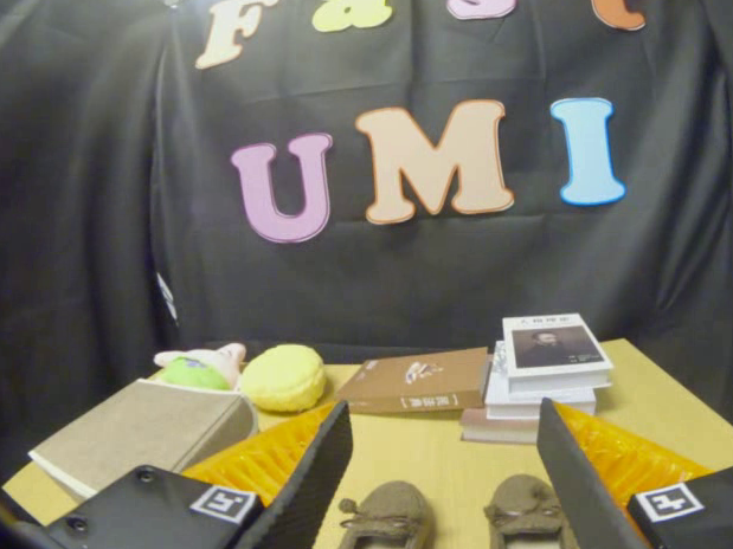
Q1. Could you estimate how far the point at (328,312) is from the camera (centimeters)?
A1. It's 106.1 centimeters away.

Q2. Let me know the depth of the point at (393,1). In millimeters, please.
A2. The point at (393,1) sits about 817 millimeters away.

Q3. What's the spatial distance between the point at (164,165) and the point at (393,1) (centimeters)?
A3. I'd say 84.9 centimeters.

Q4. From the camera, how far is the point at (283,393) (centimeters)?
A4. About 64.9 centimeters.

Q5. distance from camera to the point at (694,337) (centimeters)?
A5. About 79.3 centimeters from the camera.

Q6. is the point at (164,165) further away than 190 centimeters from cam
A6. Nope

